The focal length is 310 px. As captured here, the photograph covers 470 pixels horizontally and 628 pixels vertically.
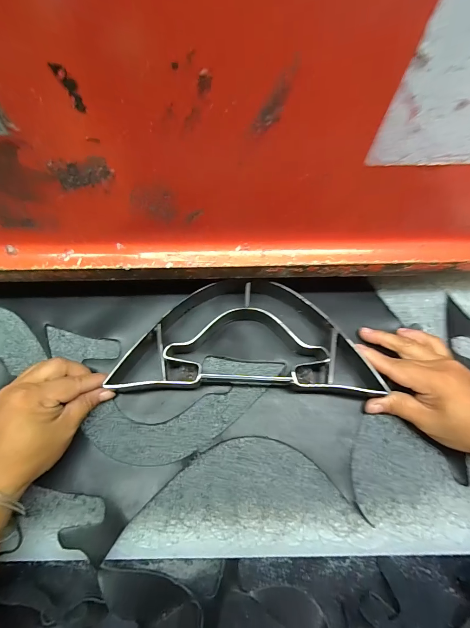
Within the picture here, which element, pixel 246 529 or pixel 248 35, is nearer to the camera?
pixel 248 35

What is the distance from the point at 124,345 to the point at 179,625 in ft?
0.862

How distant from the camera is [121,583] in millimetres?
273

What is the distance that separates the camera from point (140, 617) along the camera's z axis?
274 millimetres

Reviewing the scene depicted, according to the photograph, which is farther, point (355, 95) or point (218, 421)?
point (218, 421)

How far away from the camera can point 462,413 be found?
0.263m

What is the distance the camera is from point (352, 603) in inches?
11.28

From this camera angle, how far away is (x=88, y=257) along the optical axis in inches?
12.32

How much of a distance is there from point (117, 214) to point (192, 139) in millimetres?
104

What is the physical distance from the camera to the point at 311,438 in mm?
314

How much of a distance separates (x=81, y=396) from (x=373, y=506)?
0.297 metres

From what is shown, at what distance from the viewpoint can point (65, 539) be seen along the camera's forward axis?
0.273 meters

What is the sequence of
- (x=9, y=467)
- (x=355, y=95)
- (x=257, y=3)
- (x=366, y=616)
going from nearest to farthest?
1. (x=257, y=3)
2. (x=355, y=95)
3. (x=9, y=467)
4. (x=366, y=616)

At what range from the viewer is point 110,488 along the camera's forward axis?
11.48 inches

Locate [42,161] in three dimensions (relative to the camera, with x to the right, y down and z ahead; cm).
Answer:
(-13.9, -11.0, 22.3)

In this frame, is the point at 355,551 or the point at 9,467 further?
the point at 355,551

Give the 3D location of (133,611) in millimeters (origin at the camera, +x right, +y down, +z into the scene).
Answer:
(-90, 261, 272)

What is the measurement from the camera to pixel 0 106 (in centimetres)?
18.7

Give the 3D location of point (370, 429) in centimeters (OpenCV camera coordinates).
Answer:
(14.0, 11.9, 31.9)

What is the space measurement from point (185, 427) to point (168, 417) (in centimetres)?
2.0

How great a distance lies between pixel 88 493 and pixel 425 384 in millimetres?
328

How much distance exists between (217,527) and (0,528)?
176 mm

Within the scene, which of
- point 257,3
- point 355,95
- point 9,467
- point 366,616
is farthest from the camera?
point 366,616
